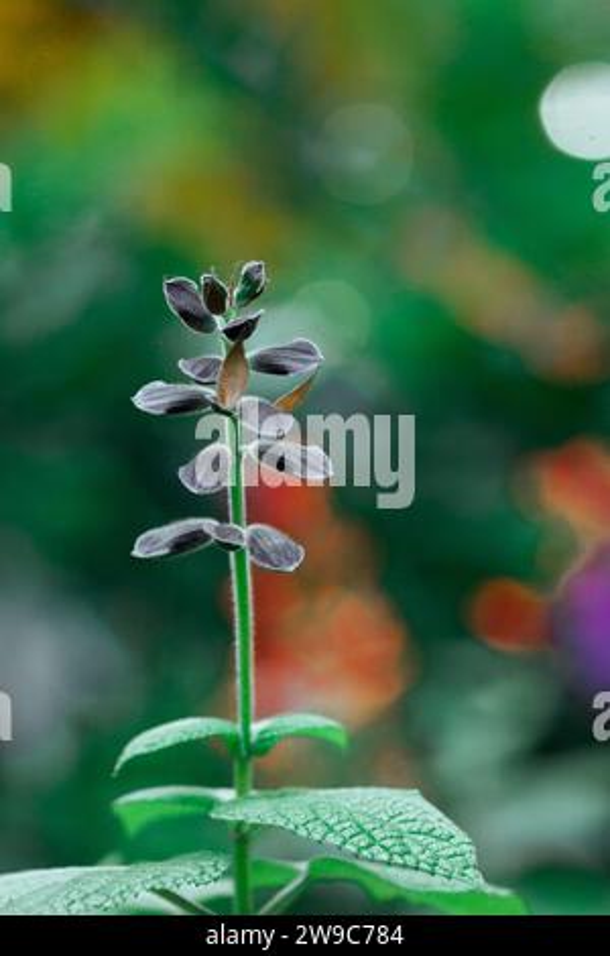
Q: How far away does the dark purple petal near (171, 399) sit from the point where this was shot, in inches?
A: I'd say 17.5 inches.
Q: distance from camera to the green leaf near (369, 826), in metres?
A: 0.421 metres from the camera.
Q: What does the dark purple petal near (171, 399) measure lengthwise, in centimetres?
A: Around 1.7 centimetres, longest side.
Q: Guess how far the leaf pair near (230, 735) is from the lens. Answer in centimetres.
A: Somewhere near 45.4 centimetres.
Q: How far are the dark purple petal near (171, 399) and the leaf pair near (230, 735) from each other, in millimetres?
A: Just about 75 millimetres.
